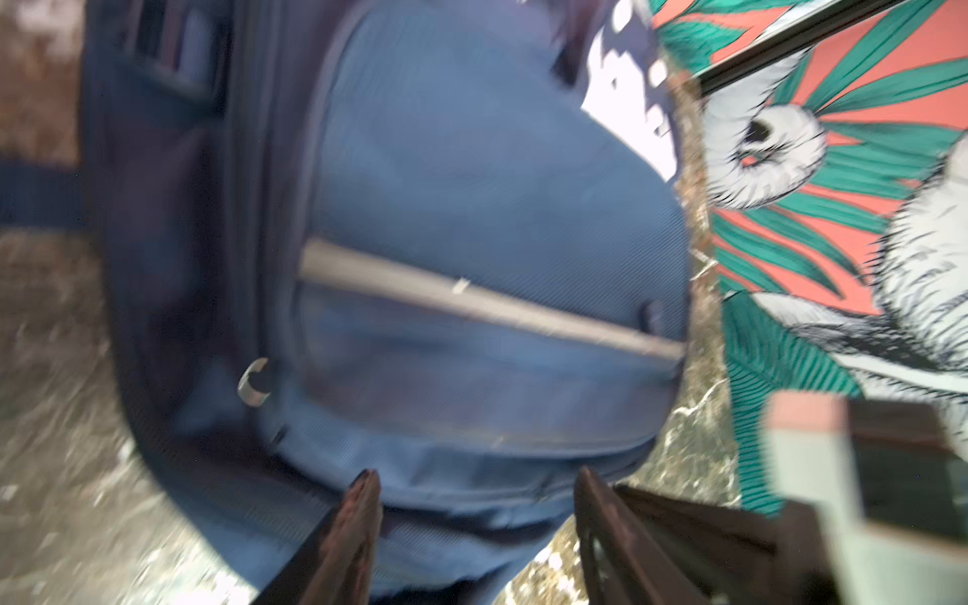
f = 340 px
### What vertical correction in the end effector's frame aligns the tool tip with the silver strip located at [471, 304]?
Up: 22 millimeters.

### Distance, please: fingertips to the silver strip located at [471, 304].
Around 63 millimeters.

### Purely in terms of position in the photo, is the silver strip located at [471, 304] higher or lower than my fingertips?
Higher.

